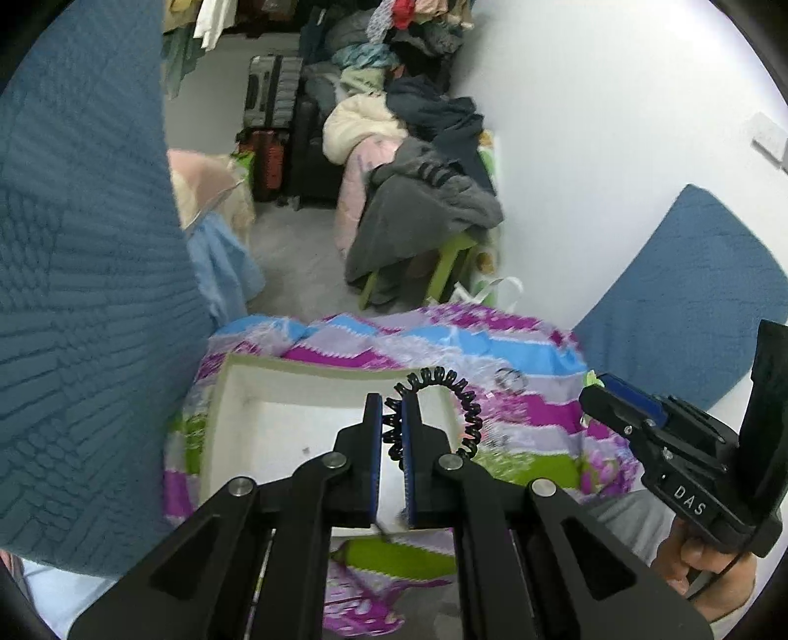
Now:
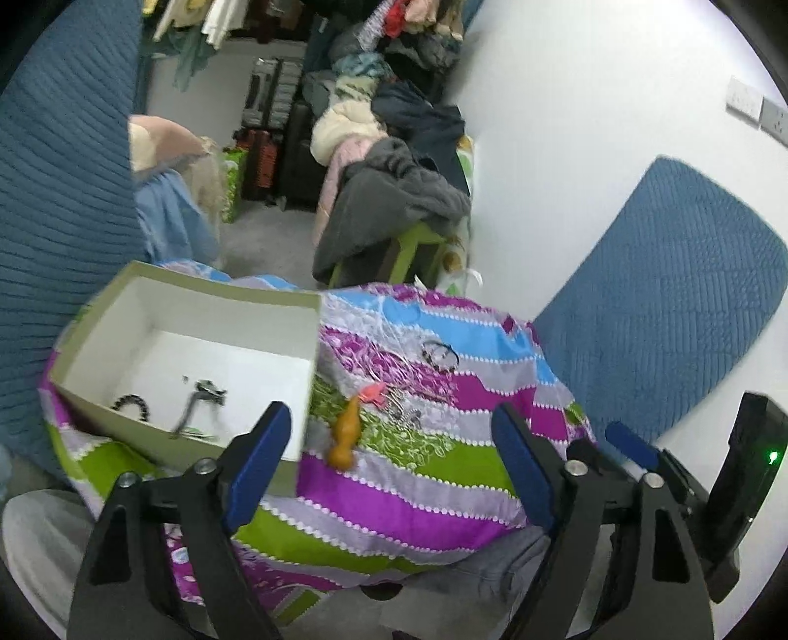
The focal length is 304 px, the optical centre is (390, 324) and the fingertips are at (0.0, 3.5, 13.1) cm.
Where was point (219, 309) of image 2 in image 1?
[321, 384]
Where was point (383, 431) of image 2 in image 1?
[487, 460]
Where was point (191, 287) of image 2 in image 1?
[292, 371]
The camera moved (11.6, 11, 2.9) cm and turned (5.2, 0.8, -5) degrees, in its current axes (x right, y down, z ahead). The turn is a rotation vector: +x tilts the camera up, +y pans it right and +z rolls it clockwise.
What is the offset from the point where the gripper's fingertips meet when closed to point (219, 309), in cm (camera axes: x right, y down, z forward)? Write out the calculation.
In image 1: (321, 384)
Lens distortion: too large to triangulate
Estimated depth ≈ 29.7 cm
Right of the camera ≈ -18.9 cm
Down from the camera ≈ -1.7 cm
Offset = (right, down, depth) - fingertips = (-18.9, -1.7, 29.7) - (0.0, 3.5, 13.1) = (-18.9, -5.2, 16.6) cm
Between the fingers? no
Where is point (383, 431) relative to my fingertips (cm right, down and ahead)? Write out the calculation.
In image 1: (487, 460)
Lens distortion: too large to triangulate
Estimated depth ≈ 32.3 cm
Right of the camera ≈ -0.8 cm
Down from the camera ≈ 11.9 cm
Offset = (right, down, depth) - fingertips = (-0.8, 11.9, 32.3) - (0.0, 3.5, 13.1) = (-0.8, 8.4, 19.2) cm
Between the fingers? no
